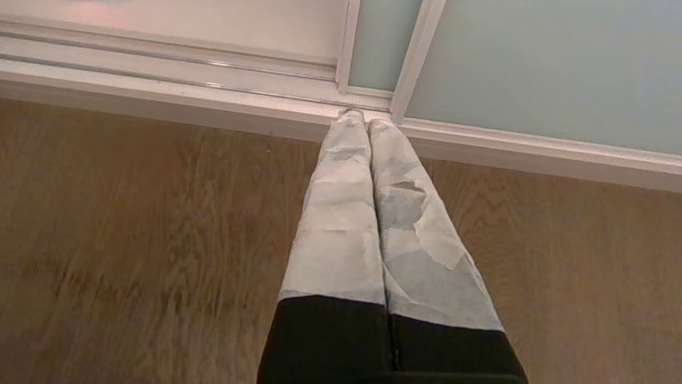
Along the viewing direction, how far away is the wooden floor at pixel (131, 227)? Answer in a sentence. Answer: From the lens, the wooden floor at pixel (131, 227) is about 69.1 cm away.
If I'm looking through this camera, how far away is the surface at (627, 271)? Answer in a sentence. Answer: The camera is separated from the surface at (627, 271) by 74.3 cm.
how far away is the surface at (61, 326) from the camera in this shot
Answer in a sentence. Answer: The z-distance from the camera to the surface at (61, 326) is 63.5 cm.
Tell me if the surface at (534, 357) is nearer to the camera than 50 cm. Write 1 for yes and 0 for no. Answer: 0
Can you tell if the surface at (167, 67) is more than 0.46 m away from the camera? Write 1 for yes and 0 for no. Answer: 1
